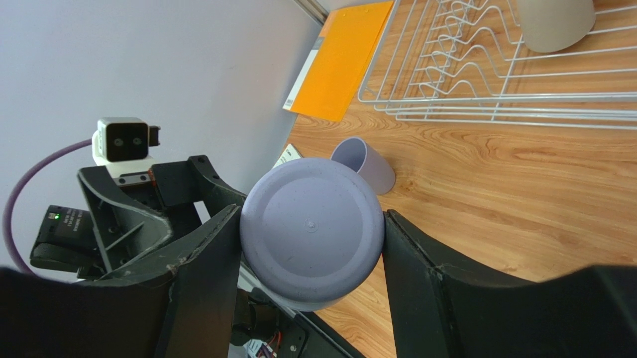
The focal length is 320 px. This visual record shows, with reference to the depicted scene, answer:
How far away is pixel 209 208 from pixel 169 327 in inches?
11.20

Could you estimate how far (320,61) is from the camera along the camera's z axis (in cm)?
88.2

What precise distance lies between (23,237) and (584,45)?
3.340 feet

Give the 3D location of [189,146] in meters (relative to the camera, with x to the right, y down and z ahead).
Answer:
(-0.311, -0.077, 0.799)

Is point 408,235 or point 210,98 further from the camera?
point 210,98

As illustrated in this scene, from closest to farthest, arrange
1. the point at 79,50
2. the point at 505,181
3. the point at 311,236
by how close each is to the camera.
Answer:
1. the point at 311,236
2. the point at 505,181
3. the point at 79,50

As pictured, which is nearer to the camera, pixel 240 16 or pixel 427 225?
pixel 427 225

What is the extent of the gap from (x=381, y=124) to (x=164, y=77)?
50.4 centimetres

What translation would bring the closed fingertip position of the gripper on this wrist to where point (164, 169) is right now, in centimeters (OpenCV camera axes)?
(-15.7, -2.6, 18.6)

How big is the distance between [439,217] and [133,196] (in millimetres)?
410

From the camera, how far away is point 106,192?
0.876ft

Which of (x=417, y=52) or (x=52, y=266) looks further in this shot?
(x=417, y=52)

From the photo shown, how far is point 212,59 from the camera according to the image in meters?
0.79

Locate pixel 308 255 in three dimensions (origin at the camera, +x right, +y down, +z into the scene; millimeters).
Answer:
(-2, 31, 126)

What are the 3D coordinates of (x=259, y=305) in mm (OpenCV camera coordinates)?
(-108, 252, 633)

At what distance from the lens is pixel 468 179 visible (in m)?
0.48

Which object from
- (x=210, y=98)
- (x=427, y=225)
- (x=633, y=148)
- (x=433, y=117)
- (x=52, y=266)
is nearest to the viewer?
(x=52, y=266)

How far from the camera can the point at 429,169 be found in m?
0.53

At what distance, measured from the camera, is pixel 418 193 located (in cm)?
52.9

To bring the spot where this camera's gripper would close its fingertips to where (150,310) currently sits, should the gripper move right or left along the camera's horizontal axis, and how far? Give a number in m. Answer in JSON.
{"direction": "left", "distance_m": 0.032}

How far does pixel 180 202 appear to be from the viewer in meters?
0.33

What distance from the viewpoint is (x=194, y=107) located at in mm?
787

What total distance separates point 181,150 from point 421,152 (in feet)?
1.85

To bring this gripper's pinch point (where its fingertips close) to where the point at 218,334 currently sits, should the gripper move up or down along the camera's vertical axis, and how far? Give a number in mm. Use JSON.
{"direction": "down", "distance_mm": 34}

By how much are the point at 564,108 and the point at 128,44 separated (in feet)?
2.61

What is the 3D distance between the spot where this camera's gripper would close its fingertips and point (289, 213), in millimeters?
21

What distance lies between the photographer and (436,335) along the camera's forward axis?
0.257 feet
